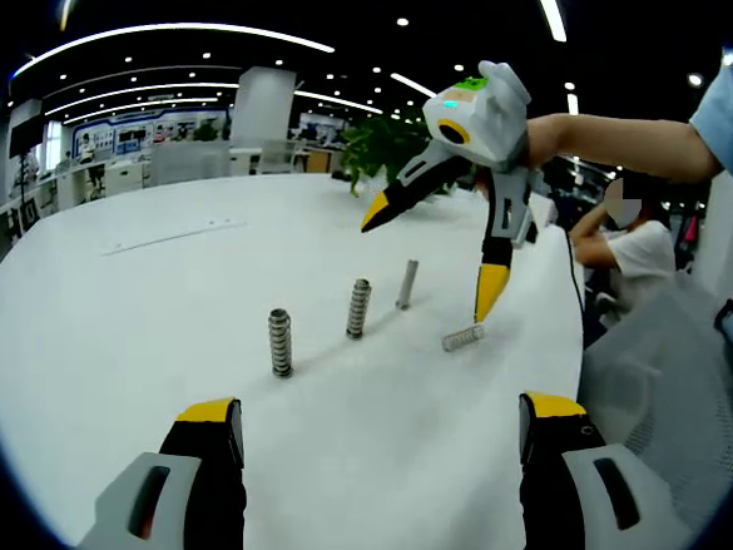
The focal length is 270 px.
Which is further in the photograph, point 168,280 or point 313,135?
point 313,135

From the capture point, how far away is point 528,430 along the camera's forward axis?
73mm

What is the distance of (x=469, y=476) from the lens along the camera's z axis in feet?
0.43

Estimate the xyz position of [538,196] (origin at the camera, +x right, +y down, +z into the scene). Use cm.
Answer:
(94.2, -43.9, 119.7)

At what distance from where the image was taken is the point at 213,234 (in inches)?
16.20

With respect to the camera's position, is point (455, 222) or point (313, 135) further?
point (313, 135)

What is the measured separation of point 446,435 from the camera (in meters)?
0.16

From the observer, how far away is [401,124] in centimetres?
60.1

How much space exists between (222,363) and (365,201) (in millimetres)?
687

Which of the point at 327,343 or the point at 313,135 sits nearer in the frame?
the point at 327,343

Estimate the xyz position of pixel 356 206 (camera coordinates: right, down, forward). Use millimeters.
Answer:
(-29, -192, 725)

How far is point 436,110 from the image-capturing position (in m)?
0.17

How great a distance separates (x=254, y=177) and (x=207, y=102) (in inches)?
235.88

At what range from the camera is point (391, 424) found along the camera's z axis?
0.555 feet

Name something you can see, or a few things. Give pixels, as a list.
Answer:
- seated person (629, 242)

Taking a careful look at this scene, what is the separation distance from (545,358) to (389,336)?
19.2cm

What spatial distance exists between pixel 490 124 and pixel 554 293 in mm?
413

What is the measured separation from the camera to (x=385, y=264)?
0.41m
